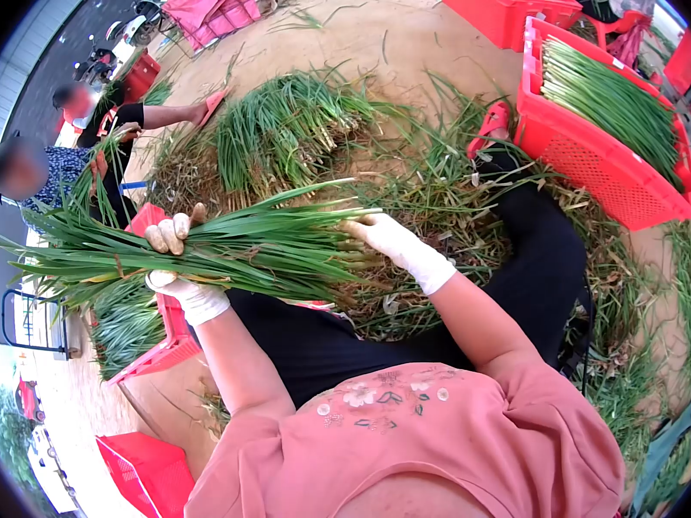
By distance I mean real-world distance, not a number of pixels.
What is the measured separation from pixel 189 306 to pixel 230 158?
736 mm

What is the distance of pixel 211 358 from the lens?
0.301m

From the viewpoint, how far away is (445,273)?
1.131 feet

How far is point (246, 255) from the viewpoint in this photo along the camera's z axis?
0.932 feet

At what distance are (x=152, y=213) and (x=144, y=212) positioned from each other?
0.189 feet

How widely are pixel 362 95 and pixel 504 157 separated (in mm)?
500

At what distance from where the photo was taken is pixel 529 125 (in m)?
0.432

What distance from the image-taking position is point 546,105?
0.360 metres

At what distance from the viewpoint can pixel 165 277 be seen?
225mm

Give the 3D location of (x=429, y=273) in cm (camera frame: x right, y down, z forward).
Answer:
(11.5, 2.0, 35.0)

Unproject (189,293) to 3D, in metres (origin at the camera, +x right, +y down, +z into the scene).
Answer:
(-0.191, 0.043, 0.282)

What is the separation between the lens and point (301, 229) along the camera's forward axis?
37.3 cm

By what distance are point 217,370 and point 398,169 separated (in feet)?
2.195

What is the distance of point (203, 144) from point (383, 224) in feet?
3.286

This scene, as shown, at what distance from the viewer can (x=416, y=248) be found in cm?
36.6

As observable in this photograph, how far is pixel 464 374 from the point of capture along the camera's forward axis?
0.241 m

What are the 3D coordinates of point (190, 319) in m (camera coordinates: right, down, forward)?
(-0.202, 0.079, 0.298)

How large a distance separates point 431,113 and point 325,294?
2.206ft
